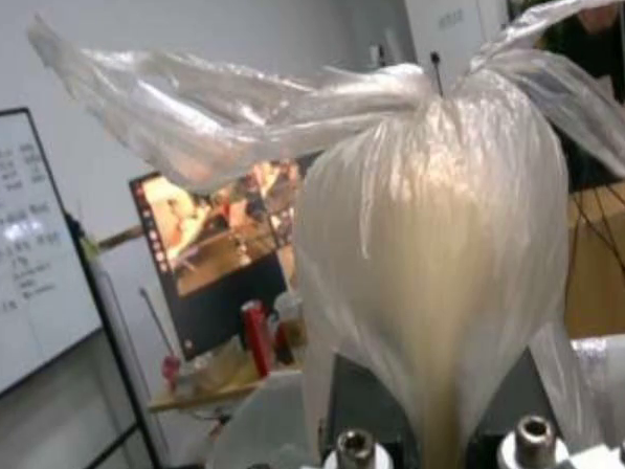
Of the spot at [276, 229] and the spot at [123, 359], the one in front from the camera's view is the spot at [276, 229].
Seen from the camera, the spot at [80, 298] lies at a depth of 267 cm.
From where the picture was taken, the spot at [89, 27] is about 308 cm away.
